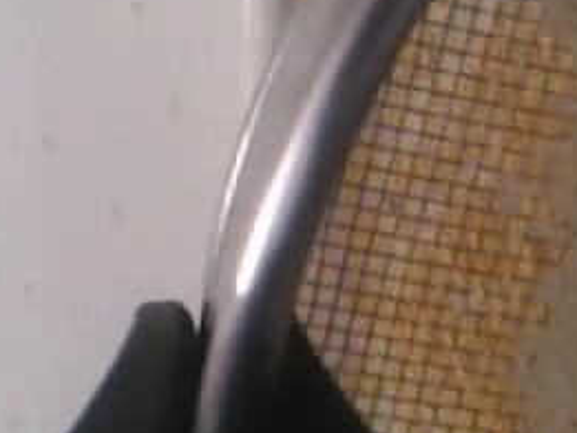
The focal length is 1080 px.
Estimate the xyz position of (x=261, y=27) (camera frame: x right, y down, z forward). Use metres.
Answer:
(-0.005, -0.036, 0.206)

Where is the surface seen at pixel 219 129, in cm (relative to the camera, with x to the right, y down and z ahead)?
(-1.3, -1.7, 21.3)

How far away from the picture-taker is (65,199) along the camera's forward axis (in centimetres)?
21.2

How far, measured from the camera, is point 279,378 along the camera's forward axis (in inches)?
3.88

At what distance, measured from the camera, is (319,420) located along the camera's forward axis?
0.09 meters

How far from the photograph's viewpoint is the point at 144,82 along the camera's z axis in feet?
0.69

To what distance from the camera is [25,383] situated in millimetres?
220

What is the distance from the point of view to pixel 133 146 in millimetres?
212

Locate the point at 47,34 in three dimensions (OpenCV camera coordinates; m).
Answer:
(-0.046, -0.035, 0.204)

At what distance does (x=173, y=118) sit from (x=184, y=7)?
0.02 metres

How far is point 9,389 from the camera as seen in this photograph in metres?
0.22

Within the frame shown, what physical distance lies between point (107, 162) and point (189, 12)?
0.03 m

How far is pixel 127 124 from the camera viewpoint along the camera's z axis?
0.690 feet

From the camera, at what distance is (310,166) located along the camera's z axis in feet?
0.29
